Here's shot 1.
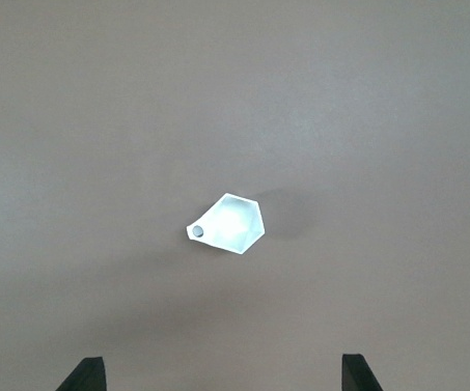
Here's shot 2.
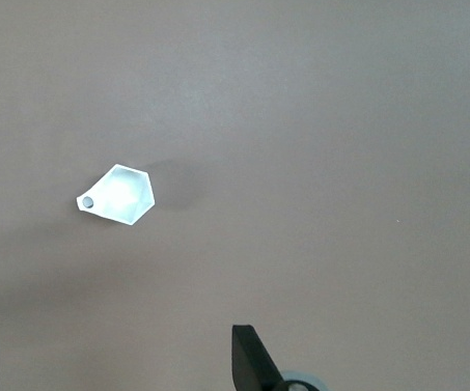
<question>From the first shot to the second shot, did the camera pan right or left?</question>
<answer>right</answer>
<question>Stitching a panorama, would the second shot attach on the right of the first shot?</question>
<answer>yes</answer>
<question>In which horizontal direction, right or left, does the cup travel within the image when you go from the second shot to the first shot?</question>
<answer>right</answer>
